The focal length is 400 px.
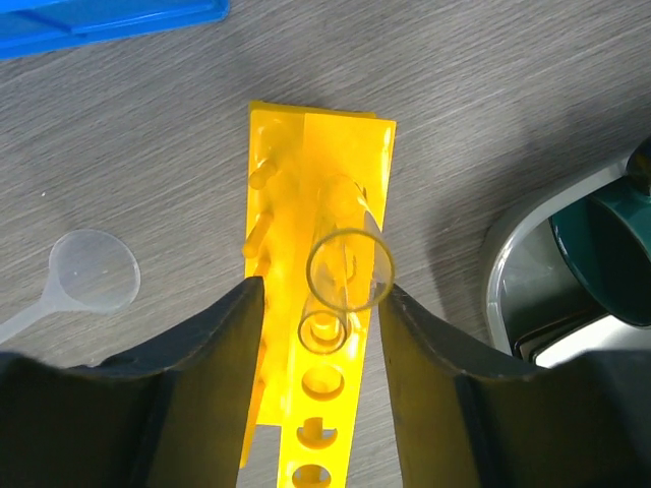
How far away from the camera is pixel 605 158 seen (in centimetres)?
25.9

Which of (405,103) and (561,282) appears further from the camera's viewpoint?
(561,282)

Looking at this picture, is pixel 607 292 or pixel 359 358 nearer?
pixel 359 358

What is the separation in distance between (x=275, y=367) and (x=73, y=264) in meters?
0.159

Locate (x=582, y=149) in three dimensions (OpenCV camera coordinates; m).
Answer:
(0.167, -0.061, 0.257)

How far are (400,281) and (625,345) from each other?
0.153 m

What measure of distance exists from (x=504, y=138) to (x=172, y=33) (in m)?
0.215

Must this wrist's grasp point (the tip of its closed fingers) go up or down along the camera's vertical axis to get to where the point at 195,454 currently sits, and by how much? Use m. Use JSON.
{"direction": "down", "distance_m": 0.024}

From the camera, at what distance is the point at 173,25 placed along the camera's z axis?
0.228 meters

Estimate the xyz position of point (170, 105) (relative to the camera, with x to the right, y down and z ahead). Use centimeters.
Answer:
(-9.8, -8.6, 24.7)

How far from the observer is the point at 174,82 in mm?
243

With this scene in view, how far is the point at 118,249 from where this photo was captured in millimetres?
274

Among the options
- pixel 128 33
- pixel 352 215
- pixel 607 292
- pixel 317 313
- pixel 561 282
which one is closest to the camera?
pixel 352 215

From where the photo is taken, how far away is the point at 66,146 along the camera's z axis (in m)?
0.254

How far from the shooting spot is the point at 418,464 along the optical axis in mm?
90

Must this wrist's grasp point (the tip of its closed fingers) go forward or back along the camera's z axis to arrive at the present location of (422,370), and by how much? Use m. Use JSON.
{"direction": "back", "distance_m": 0.064}

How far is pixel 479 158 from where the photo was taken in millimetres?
259

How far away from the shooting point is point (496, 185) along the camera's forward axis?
0.264m

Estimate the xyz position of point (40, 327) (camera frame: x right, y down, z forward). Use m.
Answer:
(-0.212, 0.062, 0.292)

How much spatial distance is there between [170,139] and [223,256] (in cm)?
8.4

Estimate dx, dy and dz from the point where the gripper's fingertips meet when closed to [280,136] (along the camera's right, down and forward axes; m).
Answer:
(-0.024, -0.080, 0.083)

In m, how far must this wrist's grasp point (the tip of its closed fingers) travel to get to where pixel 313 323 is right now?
0.042

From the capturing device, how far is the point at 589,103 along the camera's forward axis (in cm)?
24.9

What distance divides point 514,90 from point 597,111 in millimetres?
57

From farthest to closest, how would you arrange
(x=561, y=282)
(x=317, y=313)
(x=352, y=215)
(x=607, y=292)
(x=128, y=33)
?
(x=561, y=282) > (x=607, y=292) > (x=128, y=33) > (x=317, y=313) > (x=352, y=215)

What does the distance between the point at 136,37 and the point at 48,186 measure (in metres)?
0.114
